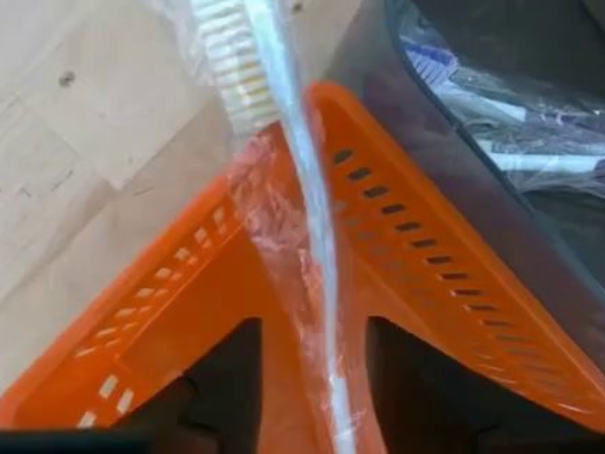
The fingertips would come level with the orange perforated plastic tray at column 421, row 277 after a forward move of 4 centimeters.
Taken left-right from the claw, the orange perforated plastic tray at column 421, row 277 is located 4 centimeters right.
